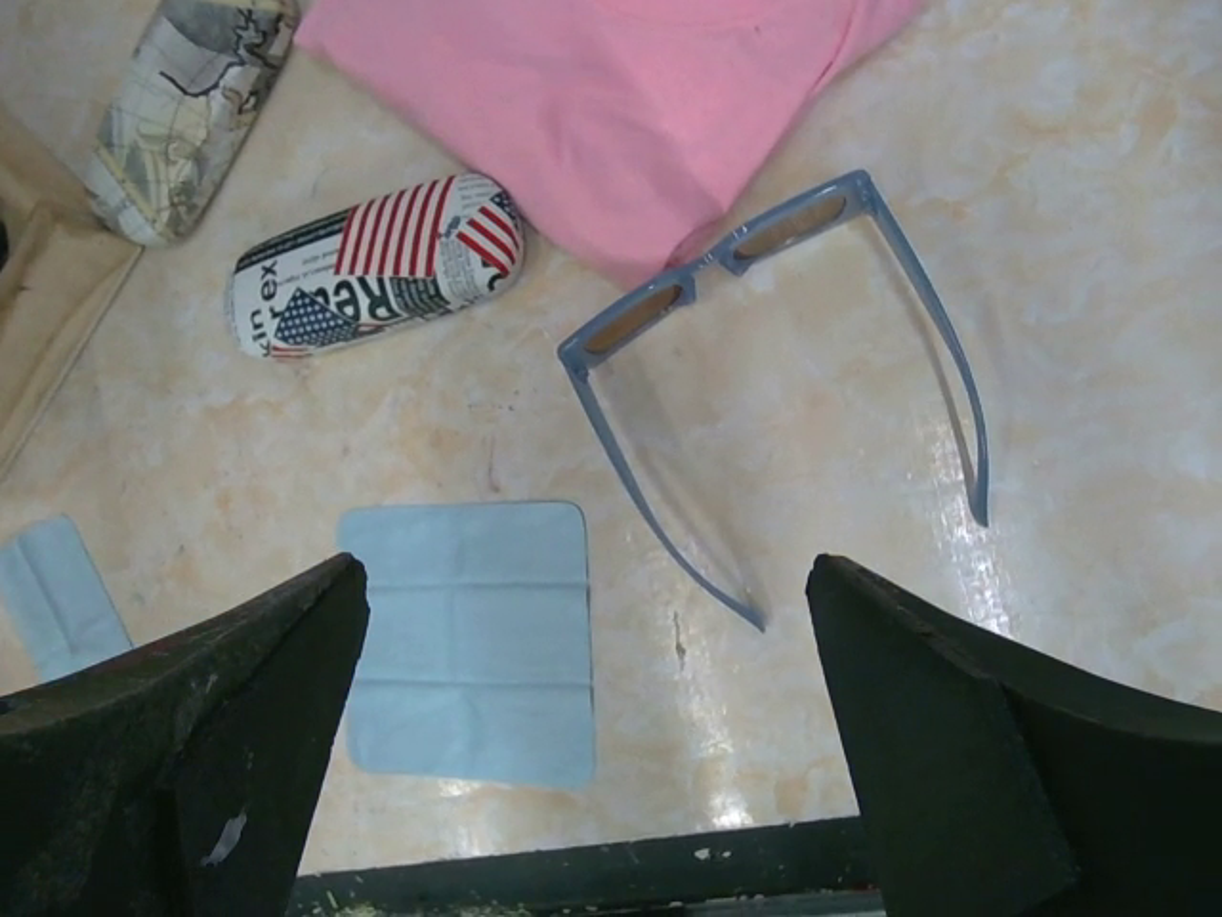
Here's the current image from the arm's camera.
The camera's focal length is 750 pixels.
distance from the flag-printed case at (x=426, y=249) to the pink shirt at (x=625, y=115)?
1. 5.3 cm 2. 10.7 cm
2

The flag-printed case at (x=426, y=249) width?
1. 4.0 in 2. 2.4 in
2

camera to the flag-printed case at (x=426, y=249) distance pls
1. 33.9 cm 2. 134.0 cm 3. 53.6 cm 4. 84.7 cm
1

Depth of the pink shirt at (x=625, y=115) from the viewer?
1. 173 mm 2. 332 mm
2

